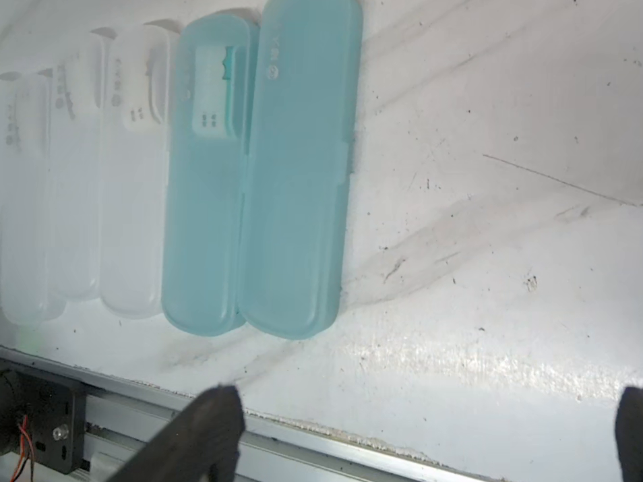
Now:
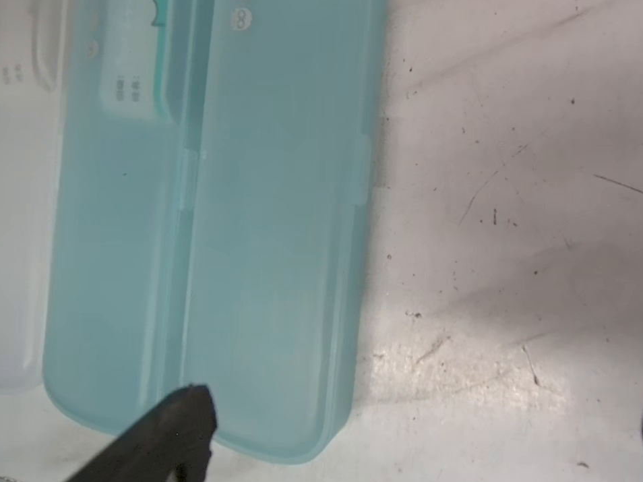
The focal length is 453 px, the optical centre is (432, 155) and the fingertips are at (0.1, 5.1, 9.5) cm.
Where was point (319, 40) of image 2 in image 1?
[319, 83]
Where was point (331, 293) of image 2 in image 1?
[324, 239]
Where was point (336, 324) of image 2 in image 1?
[327, 257]
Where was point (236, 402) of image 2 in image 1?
[272, 309]
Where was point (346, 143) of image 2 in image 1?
[332, 147]
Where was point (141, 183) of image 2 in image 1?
[218, 178]
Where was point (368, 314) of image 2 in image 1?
[351, 250]
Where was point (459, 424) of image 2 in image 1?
[412, 312]
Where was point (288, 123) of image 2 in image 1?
[302, 135]
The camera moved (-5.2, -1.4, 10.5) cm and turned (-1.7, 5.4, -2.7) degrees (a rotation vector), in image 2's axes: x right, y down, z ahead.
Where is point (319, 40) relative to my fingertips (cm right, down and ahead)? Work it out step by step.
In image 1: (319, 83)
Lens distortion: small
Corrected for the turn = (319, 83) rotated by (1.7, -5.4, 2.7) degrees = (276, 60)
Parallax in x = 276 - 319 = -43 px
Pixels from centre = 276 - 432 = -156 px
Depth = (focal length · move right - pixels from centre · move ahead) / parallax = (453 · (-5.2) - (-156) · 10.5) / (-43) = (-2355.6 - (-1638)) / (-43) = -717.6 / (-43) = 16.7 cm
Right of the camera ≈ -4.1 cm
Down from the camera ≈ -4.0 cm
From the fingertips = (right, down, depth) - fingertips = (-4.1, -4.0, 16.7) - (0.1, 5.1, 9.5) = (-4.2, -9.1, 7.2) cm
Is that point where the fingertips would close? no
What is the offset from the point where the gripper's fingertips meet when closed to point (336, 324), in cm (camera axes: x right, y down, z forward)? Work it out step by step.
In image 1: (327, 257)
Lens distortion: small
Corrected for the turn = (327, 257) rotated by (1.7, -5.4, 2.7) degrees = (277, 239)
Parallax in y = 239 - 324 = -85 px
Pixels from centre = 239 - 155 = 84 px
Depth = (focal length · move down - pixels from centre · move ahead) / parallax = (453 · (-1.4) - 84 · 10.5) / (-85) = (-634.2 - 882) / (-85) = -1516.2 / (-85) = 17.8 cm
Right of the camera ≈ -3.8 cm
Down from the camera ≈ 6.2 cm
From the fingertips = (right, down, depth) - fingertips = (-3.8, 6.2, 17.8) - (0.1, 5.1, 9.5) = (-3.9, 1.1, 8.3) cm
Is that point where the fingertips would close? no
